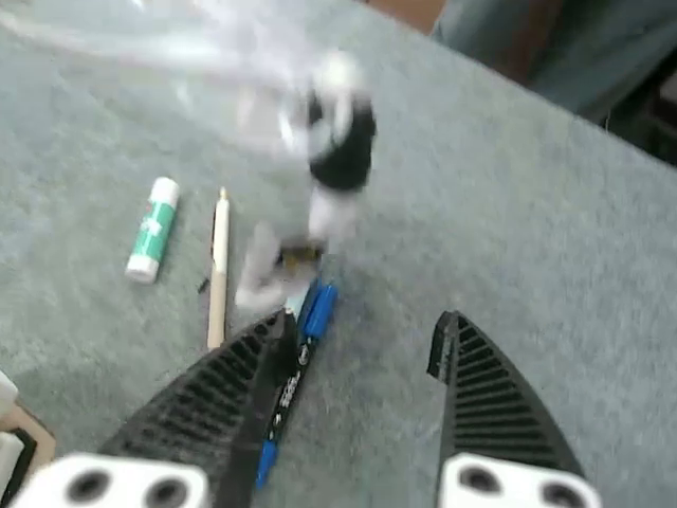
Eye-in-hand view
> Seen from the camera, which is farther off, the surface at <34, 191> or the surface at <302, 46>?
The surface at <302, 46> sits farther back.
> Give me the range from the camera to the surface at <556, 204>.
Maybe 428mm.
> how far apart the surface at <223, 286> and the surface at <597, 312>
Roughly 288mm.
